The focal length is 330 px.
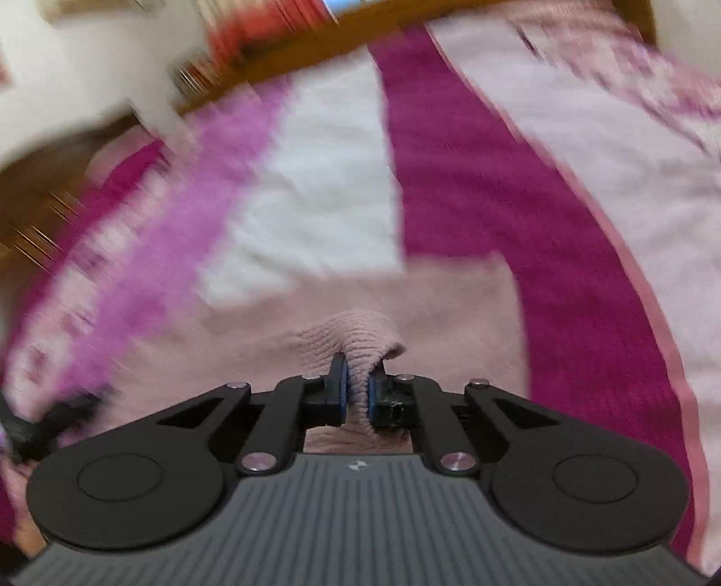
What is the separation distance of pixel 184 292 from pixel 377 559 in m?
0.494

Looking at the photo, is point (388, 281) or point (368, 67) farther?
point (368, 67)

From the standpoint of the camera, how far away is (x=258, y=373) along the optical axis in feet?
0.869

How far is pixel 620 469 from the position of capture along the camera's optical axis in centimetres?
4.2

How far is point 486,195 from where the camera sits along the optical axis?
0.316 m

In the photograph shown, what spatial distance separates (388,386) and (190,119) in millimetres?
2762

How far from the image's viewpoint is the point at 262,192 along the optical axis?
580 mm

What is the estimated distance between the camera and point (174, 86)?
212.1cm

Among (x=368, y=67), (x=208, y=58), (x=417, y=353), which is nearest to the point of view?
(x=417, y=353)

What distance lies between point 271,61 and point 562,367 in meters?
2.472

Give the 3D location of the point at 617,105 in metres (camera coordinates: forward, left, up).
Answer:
(0.325, -0.368, 0.252)

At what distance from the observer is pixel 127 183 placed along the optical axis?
3.413ft

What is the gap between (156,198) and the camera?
1.037m

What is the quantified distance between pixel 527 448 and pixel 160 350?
42.3 centimetres

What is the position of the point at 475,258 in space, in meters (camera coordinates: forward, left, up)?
(0.271, -0.097, 0.019)

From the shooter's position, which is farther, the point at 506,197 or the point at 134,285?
the point at 134,285

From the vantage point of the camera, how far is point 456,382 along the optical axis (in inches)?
7.60

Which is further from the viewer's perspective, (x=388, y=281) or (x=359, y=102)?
(x=359, y=102)

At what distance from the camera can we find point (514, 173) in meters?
0.316

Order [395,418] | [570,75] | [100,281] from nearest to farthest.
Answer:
[395,418] → [570,75] → [100,281]

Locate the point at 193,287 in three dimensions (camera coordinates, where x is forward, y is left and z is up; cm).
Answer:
(45.0, 24.2, -0.9)

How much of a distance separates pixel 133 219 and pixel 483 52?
1190mm

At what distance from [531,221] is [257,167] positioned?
0.606 meters
